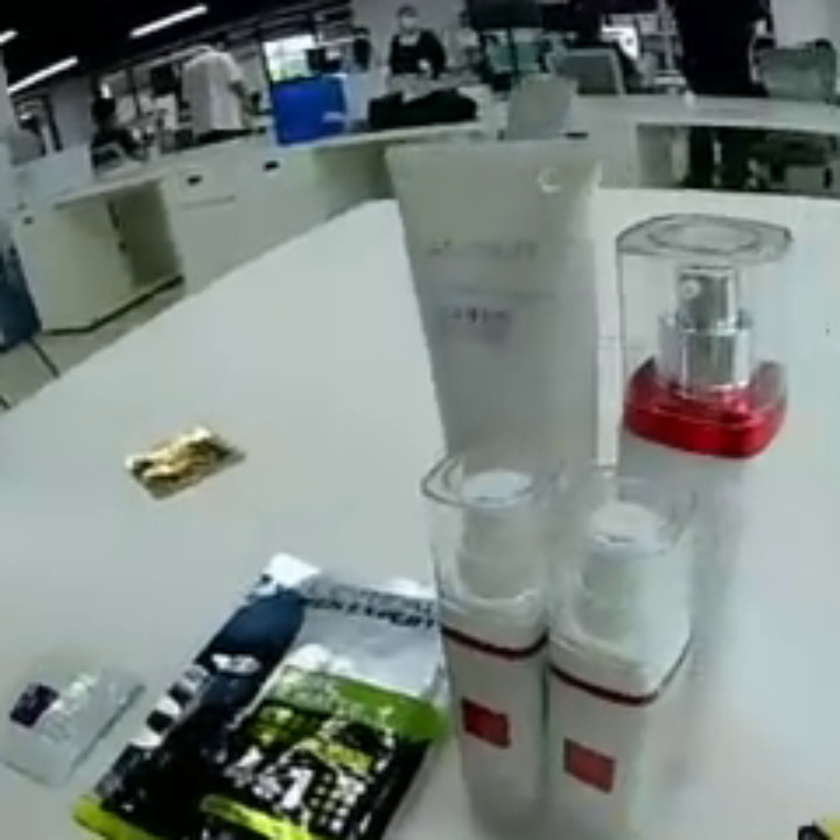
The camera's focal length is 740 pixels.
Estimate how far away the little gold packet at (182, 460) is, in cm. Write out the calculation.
Real size ≈ 6.2 cm
Opposite edges: (141, 481), (222, 440)
Size in pixels = √((222 − 141)² + (481 − 440)²) = 91 px
Depth = focal length × real size / size in pixels = 740 × 6.2 / 91 = 50.4 cm
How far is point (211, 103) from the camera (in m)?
4.288
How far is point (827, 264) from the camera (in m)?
0.606
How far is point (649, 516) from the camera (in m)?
0.145
